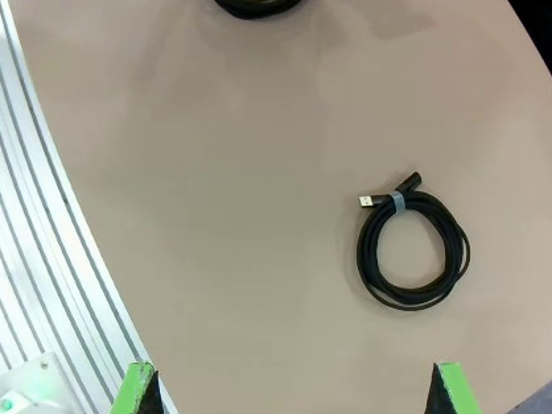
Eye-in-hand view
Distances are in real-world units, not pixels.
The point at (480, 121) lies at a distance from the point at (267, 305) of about 32.7 centimetres.
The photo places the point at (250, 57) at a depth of 51.3 centimetres.
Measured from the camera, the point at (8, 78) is 62.8 centimetres away.
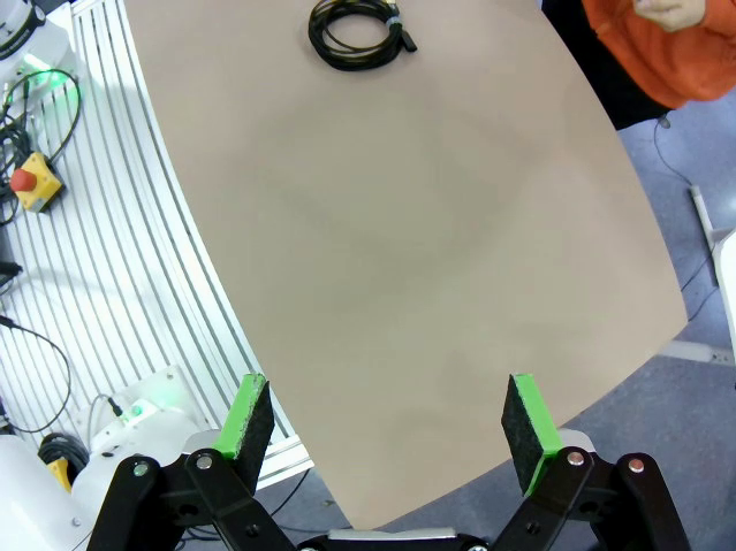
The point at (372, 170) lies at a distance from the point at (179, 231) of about 32.7 centimetres.
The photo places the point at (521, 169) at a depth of 51.3 centimetres.
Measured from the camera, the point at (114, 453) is 40.0 centimetres away.
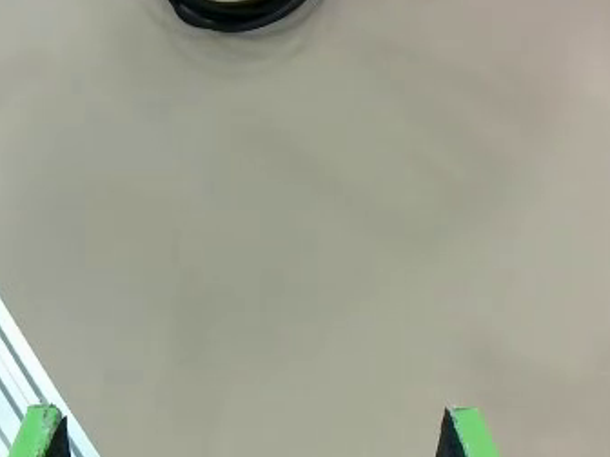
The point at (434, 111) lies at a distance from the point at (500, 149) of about 5.5 centimetres.
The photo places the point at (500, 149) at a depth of 46.4 centimetres.
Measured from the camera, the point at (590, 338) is 44.8 centimetres away.
